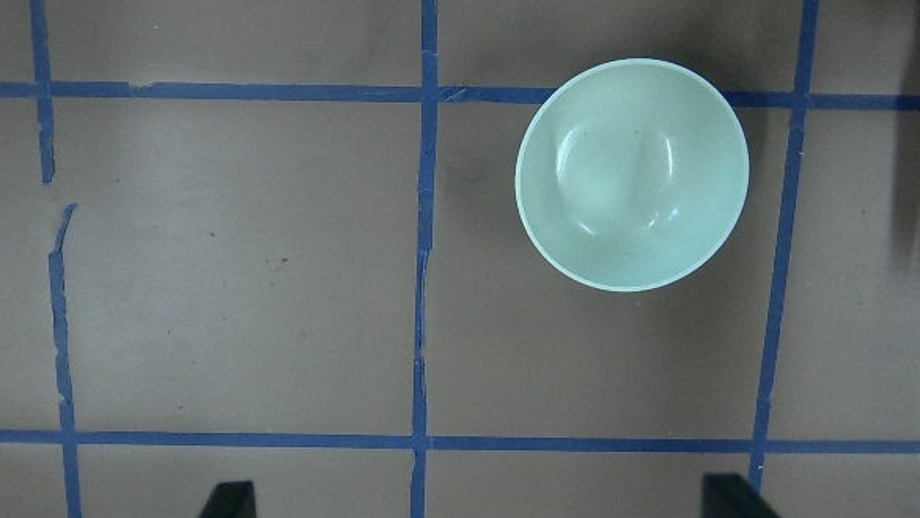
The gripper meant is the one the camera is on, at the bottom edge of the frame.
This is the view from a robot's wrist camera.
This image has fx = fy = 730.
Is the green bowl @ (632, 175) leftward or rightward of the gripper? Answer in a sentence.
With respect to the fingers, the green bowl is located on the right.
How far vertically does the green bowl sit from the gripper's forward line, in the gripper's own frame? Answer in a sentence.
According to the wrist camera, the green bowl sits relative to the claw's center line at 5.8 cm up.
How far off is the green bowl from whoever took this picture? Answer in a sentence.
The green bowl has a depth from the camera of 47.3 cm.
